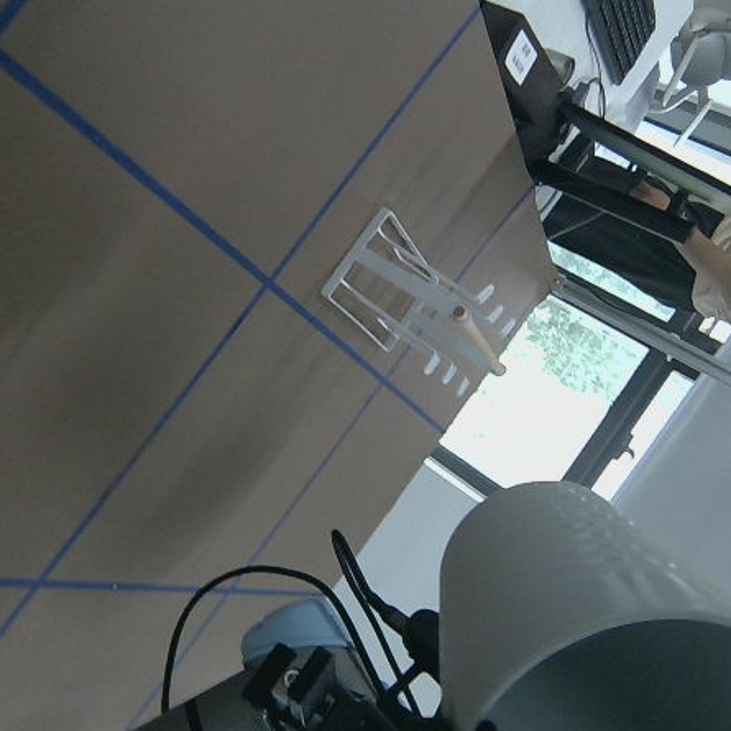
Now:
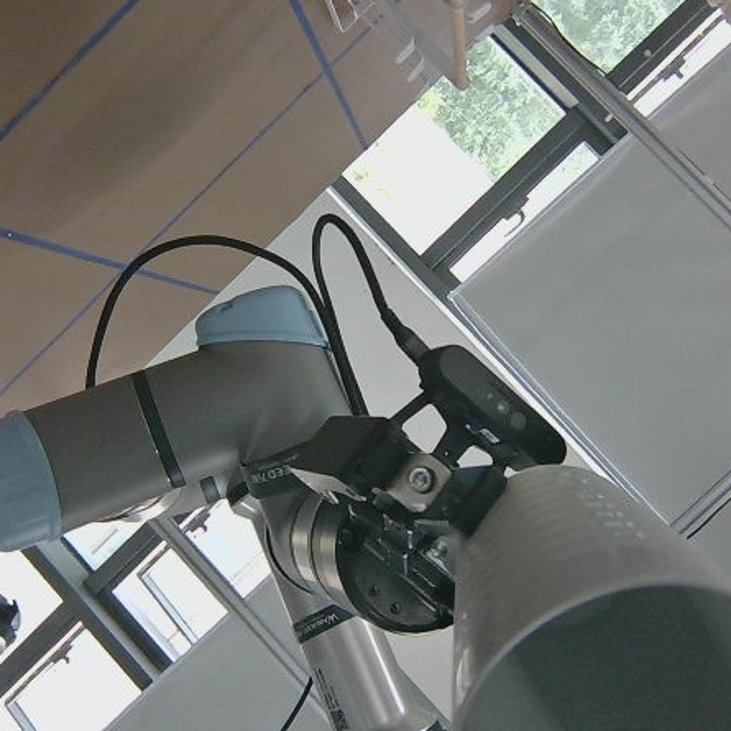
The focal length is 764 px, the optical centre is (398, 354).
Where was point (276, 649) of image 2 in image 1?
out of view
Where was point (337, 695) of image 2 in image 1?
out of view
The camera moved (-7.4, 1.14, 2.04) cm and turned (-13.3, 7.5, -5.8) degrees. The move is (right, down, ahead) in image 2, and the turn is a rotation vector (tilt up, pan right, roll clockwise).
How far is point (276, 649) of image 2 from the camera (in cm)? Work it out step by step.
Same point in image 1: out of view, so can't triangulate
Estimated depth ≈ 148.9 cm
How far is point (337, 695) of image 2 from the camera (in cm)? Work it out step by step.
Same point in image 1: out of view, so can't triangulate
Estimated depth ≈ 72.4 cm
